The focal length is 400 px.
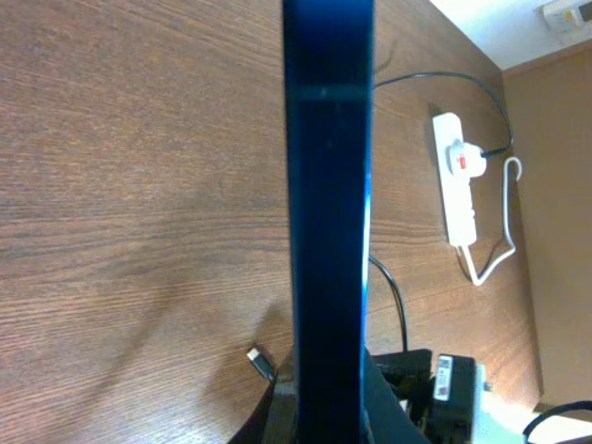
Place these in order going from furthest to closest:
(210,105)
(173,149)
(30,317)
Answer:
(210,105), (173,149), (30,317)

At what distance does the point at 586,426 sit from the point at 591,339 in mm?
180

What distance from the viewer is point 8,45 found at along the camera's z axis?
0.228 m

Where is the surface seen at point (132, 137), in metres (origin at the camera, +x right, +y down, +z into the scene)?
(-0.105, -0.055, 0.270)

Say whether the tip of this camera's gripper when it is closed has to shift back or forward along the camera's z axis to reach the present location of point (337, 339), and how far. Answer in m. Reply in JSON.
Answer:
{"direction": "back", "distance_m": 0.036}

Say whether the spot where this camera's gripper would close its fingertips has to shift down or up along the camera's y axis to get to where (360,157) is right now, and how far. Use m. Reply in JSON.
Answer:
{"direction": "up", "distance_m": 0.042}

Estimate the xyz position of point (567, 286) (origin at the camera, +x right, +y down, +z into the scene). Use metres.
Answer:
(0.624, 0.149, 0.859)

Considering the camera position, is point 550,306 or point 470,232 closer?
point 470,232

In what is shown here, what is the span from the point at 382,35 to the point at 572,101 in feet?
2.015

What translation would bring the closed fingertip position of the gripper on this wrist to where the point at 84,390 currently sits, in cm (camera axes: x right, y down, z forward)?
(-12.4, 5.9, 13.7)

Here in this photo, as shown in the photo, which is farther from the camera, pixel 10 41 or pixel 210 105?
pixel 210 105

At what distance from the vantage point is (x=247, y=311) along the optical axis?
316 millimetres

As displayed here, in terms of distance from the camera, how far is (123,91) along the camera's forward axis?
26.9 centimetres

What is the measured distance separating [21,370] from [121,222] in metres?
0.092

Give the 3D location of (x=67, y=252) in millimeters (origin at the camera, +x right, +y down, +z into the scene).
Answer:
(-127, 17, 235)

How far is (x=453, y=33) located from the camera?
72.5cm

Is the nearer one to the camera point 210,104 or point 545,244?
point 210,104

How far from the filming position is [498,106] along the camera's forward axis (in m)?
0.874

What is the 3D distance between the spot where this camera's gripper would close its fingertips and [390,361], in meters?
0.251

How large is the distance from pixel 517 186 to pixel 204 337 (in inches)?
35.37

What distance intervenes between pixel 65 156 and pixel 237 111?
0.136 meters

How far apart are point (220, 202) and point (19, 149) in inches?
4.97

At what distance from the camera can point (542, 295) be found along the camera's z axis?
0.899 metres

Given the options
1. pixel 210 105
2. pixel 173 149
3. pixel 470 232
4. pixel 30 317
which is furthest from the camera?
pixel 470 232

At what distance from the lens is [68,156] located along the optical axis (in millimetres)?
241

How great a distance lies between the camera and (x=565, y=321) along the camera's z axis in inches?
33.98

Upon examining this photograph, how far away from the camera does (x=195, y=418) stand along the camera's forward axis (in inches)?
10.82
